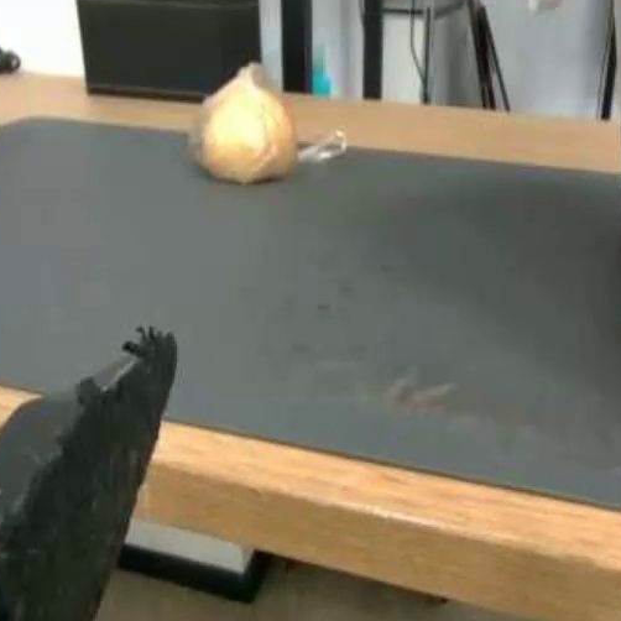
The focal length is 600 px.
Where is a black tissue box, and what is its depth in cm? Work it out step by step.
Location: (149, 42)
Edges: (81, 43), (259, 49)
Apparent span = sqrt((259 - 81)^2 + (49 - 43)^2) = 178 px
Real span ≈ 22.7 cm
Depth = focal length * real span / apparent span = 600 * 22.7 / 178 = 76.5 cm
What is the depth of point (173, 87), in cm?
76.9
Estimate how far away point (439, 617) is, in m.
1.219
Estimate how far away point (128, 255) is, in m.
0.375
